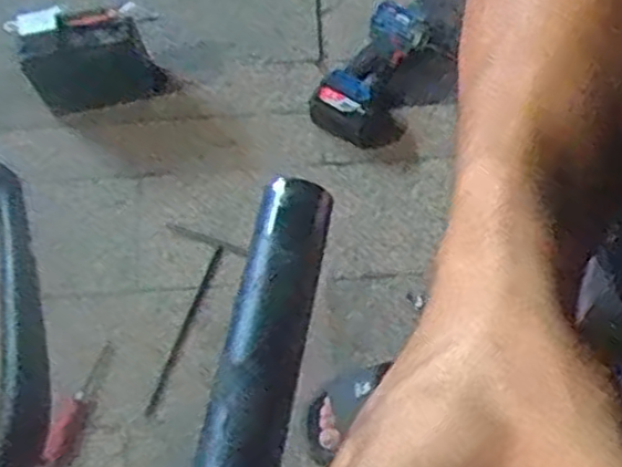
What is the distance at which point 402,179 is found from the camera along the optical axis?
1.240m

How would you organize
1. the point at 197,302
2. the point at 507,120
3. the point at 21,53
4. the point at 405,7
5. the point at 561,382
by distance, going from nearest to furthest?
the point at 561,382 → the point at 507,120 → the point at 21,53 → the point at 197,302 → the point at 405,7

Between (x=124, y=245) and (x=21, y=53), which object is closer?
(x=21, y=53)

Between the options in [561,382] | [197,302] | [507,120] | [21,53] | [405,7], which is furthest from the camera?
[405,7]

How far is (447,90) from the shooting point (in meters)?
1.296

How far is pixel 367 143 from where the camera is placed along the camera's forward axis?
1.247 m

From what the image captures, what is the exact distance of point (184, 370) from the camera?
114.4 centimetres

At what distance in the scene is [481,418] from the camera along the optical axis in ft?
0.632

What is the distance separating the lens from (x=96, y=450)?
1.100m

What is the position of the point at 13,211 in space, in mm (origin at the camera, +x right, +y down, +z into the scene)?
(-95, -7, 266)

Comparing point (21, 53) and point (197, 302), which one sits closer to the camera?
point (21, 53)

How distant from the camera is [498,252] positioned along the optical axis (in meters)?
0.220

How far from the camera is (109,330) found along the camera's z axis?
1.145m

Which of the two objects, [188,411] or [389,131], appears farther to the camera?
[389,131]

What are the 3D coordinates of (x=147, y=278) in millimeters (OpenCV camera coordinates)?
(-229, 63, 1164)

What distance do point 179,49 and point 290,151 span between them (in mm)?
227

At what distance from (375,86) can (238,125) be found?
216 millimetres

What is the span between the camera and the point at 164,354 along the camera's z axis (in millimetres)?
1147

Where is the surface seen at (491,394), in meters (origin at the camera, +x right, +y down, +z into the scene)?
(0.043, 0.038, 0.195)

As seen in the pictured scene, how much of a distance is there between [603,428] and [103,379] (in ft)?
3.321

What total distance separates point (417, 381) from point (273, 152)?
1037 mm

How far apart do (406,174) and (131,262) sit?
0.428 meters

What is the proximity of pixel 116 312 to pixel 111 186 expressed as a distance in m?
0.179
